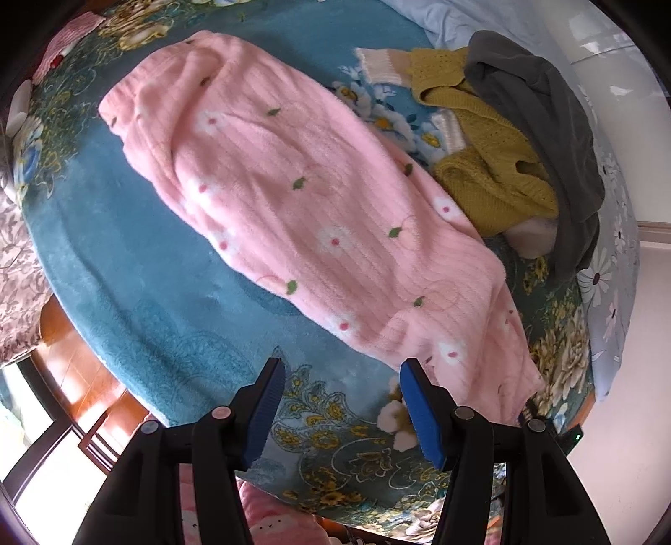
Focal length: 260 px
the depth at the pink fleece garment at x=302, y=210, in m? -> Approximately 0.23 meters.
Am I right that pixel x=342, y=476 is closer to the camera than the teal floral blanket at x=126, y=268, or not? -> No.
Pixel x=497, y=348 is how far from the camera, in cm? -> About 32 centimeters.
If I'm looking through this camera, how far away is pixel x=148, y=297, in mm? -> Maybe 235 millimeters.
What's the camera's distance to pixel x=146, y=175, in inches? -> About 7 inches from the camera.
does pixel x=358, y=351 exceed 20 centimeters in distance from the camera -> Yes.
